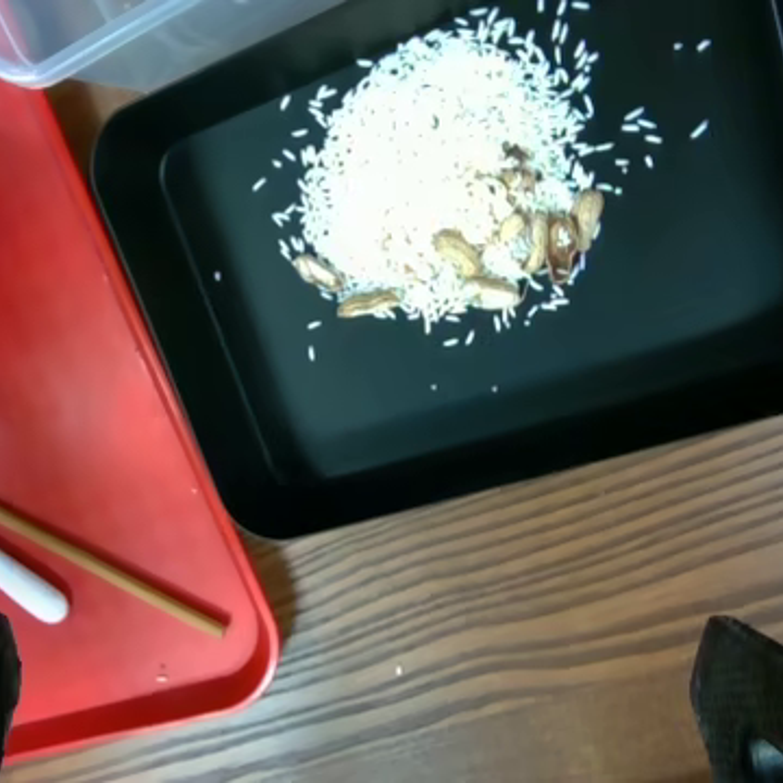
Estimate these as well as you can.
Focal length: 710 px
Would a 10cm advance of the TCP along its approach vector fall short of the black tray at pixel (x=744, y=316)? Yes
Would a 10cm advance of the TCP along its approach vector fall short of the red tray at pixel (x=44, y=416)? Yes
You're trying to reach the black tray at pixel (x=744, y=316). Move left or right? Right
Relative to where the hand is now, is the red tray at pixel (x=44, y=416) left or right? Left
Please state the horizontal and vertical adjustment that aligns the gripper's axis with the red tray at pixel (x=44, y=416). Left by 15.7cm, then down by 8.8cm
